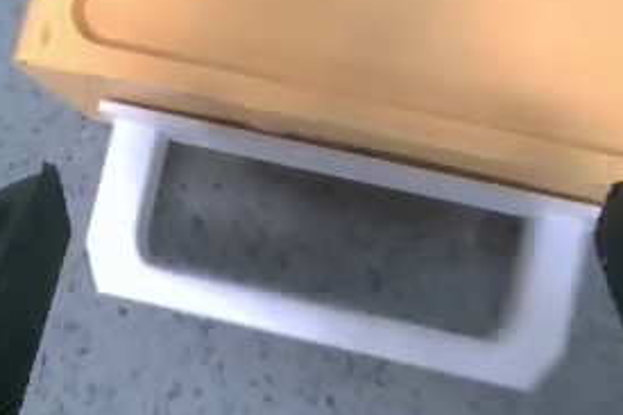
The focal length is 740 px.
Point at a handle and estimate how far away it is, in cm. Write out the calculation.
Position in the image: (510, 357)
Edge pixels: (99, 197), (574, 302)
Size in the image = √((574 - 99)² + (302 - 197)²) = 486 px
Real size ≈ 14.6 cm
Distance = focal length · real size / size in the image = 740 · 14.6 / 486 = 22.2 cm
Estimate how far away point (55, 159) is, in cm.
27.2
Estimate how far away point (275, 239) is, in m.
0.27
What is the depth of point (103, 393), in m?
0.26
